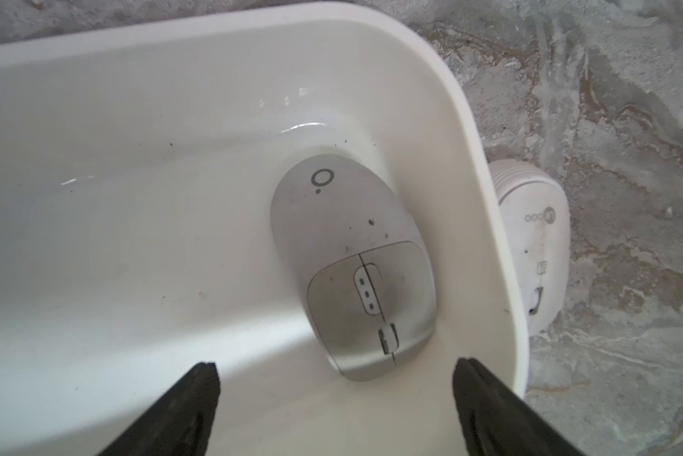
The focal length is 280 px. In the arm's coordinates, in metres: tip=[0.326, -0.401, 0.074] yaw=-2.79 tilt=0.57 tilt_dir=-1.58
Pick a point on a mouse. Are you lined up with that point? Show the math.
Mouse: pixel (347, 235)
Going straight down, the gripper lands at: (324, 345)
Error right in the picture ≈ 0.010 m
Error up in the picture ≈ 0.042 m
Picture right, in the arm's axes = (cos(yaw), sin(yaw)) = (cos(-2.79), sin(-2.79)) = (-0.939, -0.344)
Picture up, in the arm's axes = (-sin(yaw), cos(yaw)) = (0.344, -0.939)
Move = error right * picture right + error up * picture up = 0.010 * (-0.939, -0.344) + 0.042 * (0.344, -0.939) = (0.005, -0.043) m
Target = tip + move = (0.326, -0.401) + (0.005, -0.043) = (0.331, -0.444) m
Length of the move = sqrt(0.005^2 + (-0.043)^2) = 0.043 m
Lined up (within 0.02 m)? 0.043 >= 0.02, so no
